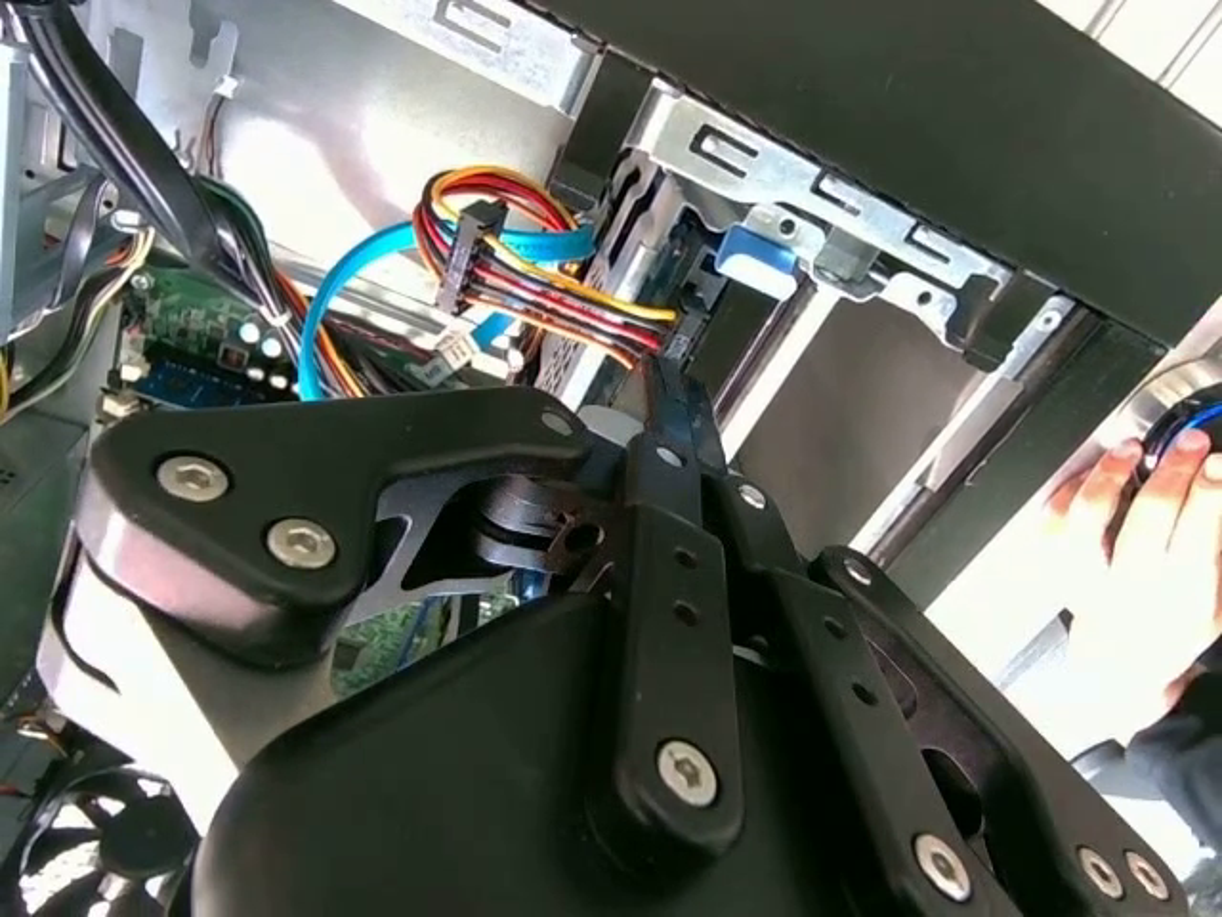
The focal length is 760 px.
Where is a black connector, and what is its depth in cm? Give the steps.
Location: (482, 220)
Endpoints: (439, 306), (491, 201)
Apparent size = sqrt((491 - 439)^2 + (306 - 201)^2) = 117 px
Real size ≈ 2.5 cm
Depth = focal length * real size / apparent size = 760 * 2.5 / 117 = 16.2 cm
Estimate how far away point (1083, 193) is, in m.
0.14
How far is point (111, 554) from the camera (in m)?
0.07
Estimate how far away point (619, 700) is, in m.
0.07
